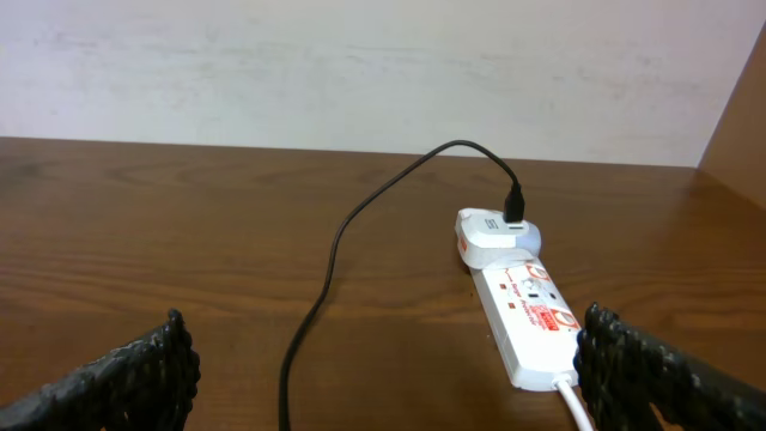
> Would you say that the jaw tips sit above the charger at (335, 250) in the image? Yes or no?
no
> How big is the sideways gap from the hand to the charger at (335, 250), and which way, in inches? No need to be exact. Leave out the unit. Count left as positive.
2
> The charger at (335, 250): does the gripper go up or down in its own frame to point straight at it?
down
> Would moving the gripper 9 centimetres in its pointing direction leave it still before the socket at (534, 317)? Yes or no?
yes
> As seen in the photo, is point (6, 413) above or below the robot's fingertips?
below
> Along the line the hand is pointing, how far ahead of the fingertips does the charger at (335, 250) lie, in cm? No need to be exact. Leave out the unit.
26
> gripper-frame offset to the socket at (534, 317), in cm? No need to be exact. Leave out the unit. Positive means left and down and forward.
(-11, 12, 16)
